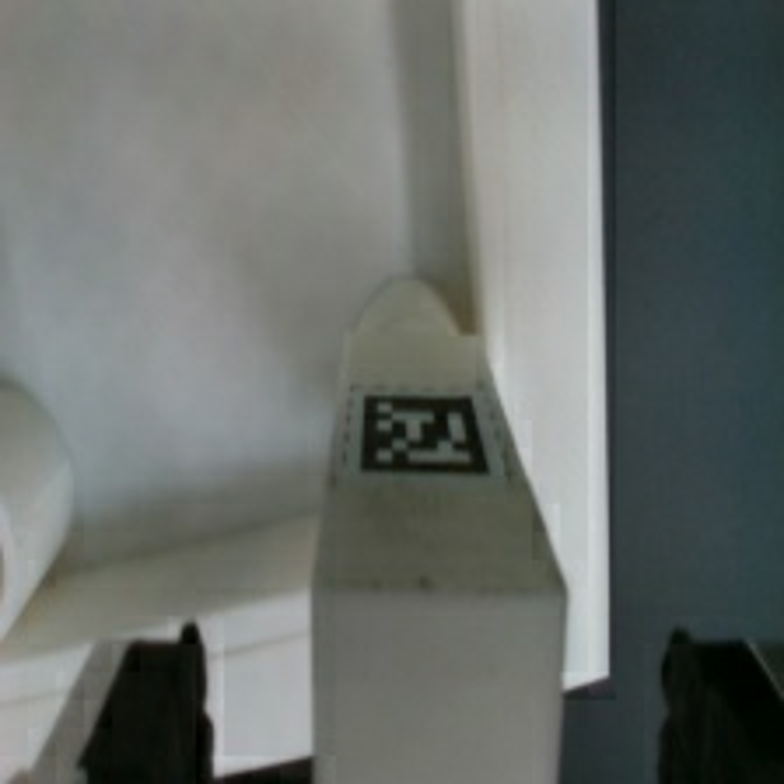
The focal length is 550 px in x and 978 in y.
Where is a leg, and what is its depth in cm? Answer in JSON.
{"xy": [435, 526], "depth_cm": 7.5}
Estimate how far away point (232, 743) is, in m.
0.143
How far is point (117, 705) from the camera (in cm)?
7.1
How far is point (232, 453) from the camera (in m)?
0.157
